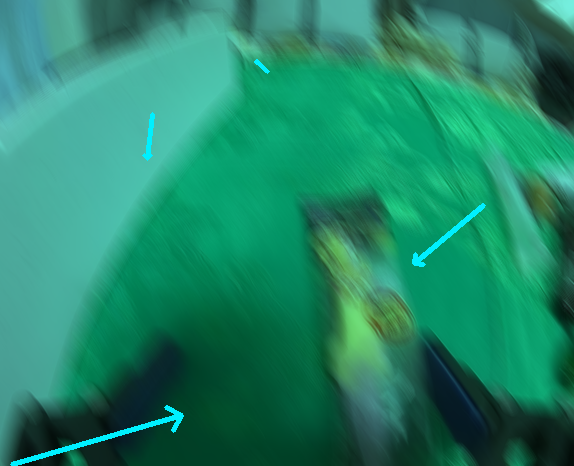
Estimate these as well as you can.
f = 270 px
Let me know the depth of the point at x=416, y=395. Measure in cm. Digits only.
8.2
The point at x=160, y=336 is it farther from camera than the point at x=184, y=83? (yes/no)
no
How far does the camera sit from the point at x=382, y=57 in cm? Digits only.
77.9
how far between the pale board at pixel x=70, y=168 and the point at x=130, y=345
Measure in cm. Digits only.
9.3
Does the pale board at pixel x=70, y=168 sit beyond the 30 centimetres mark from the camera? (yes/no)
no
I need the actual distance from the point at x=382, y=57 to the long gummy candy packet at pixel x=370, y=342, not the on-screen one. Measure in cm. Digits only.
99.9
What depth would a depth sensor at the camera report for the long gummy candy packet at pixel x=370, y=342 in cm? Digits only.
9.8
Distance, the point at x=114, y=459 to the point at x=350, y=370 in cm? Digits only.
8.6
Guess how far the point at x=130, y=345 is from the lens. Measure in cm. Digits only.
10.7
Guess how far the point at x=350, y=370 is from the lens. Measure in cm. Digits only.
9.3
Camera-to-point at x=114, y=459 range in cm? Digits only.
3.6
